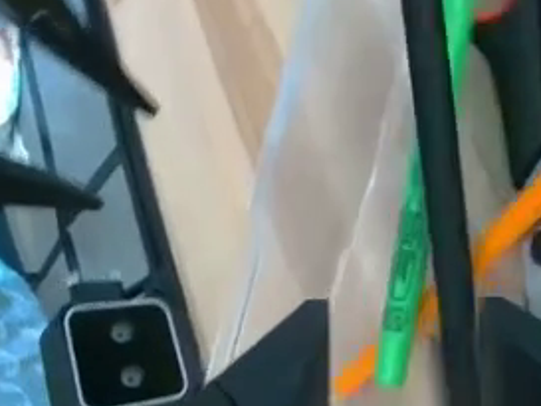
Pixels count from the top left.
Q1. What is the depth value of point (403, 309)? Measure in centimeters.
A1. 17 centimeters from the camera.

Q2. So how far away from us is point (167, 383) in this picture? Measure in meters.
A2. Maybe 0.26 meters.

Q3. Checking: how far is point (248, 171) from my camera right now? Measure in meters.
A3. I'd say 0.26 meters.

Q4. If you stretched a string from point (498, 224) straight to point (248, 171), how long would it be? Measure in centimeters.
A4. roughly 12 centimeters

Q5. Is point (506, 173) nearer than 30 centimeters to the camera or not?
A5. Yes

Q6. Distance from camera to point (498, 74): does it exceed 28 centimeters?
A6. No

